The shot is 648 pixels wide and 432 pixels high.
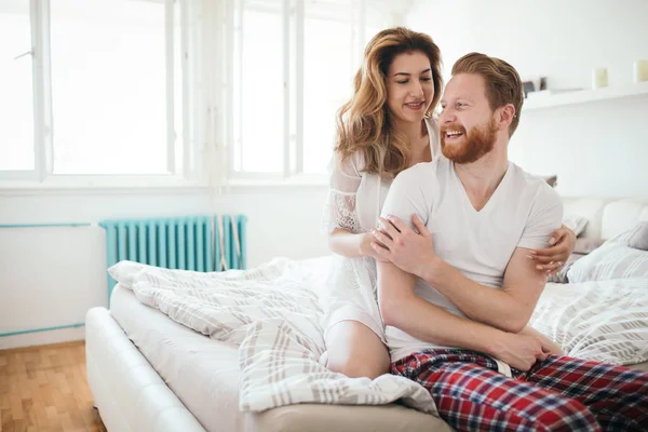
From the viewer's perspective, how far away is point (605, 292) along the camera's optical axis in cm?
212

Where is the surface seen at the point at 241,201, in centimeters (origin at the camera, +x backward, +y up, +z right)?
(-396, 10, -58)

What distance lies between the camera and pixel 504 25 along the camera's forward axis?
147 inches

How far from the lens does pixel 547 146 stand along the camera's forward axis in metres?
3.48

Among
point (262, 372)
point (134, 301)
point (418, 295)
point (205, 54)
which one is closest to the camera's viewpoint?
point (262, 372)

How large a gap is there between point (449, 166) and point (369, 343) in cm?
48

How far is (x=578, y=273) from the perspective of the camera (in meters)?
2.48

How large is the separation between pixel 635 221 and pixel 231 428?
2.22 m

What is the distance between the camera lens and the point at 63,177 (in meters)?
3.45

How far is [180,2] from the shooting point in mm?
3758

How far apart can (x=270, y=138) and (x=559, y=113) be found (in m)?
1.98

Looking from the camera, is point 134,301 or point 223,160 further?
point 223,160

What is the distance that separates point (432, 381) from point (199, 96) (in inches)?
122

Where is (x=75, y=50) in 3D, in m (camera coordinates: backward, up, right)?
(-3.45, 1.02, -1.53)

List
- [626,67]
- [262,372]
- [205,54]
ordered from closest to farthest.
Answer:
1. [262,372]
2. [626,67]
3. [205,54]

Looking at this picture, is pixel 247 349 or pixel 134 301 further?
pixel 134 301

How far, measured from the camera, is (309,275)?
94.7 inches

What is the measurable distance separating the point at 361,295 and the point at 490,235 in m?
0.40

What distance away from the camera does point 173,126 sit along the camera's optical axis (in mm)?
3781

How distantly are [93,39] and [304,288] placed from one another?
7.71 ft

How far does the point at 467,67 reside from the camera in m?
1.38

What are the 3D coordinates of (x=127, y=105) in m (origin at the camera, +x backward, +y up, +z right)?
(-3.65, 0.72, -1.27)

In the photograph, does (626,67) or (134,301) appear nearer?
(134,301)
